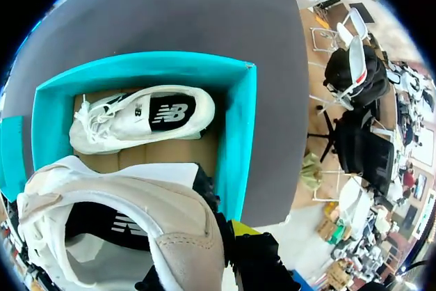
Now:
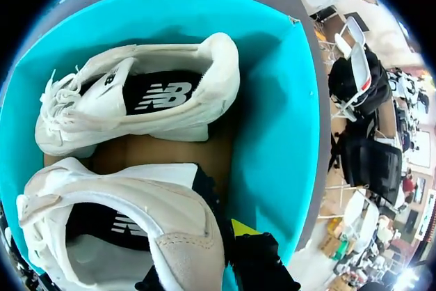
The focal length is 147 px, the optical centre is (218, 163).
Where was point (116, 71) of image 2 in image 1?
[141, 106]
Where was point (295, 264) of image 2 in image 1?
[291, 244]
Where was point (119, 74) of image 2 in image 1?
[145, 110]
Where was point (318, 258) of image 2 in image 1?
[314, 241]
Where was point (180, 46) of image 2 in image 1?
[178, 88]
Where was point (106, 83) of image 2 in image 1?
[136, 114]
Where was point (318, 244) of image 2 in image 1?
[315, 226]
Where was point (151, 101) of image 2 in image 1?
[162, 117]
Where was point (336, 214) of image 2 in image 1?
[333, 198]
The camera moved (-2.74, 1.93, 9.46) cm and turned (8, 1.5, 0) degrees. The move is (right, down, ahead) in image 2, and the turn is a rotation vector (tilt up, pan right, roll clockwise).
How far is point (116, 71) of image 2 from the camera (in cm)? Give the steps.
Match in image 1: (141, 106)
Lens distortion: too large to triangulate
Depth ~ 7.6 cm
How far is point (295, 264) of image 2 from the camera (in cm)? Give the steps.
Match in image 1: (291, 244)
Lens distortion: too large to triangulate
Depth ~ 135.6 cm
